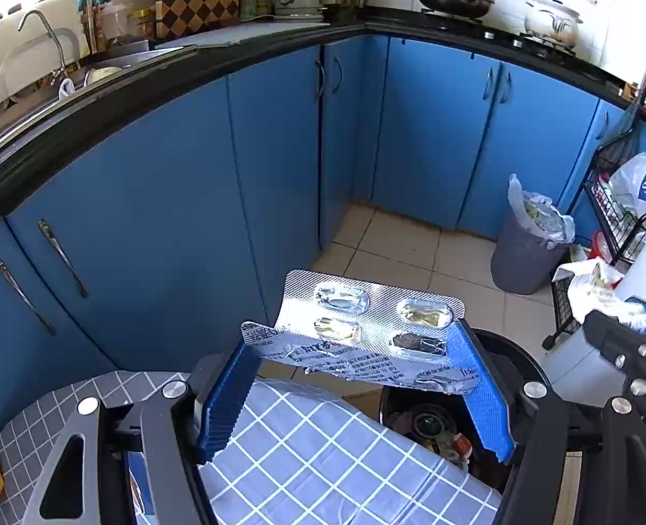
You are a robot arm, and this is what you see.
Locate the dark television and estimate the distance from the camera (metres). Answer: I'd need a view that shows the dark television, and this one doesn't.
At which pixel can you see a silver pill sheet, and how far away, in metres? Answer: (371,330), 0.125 m
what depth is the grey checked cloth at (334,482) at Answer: 0.194 m
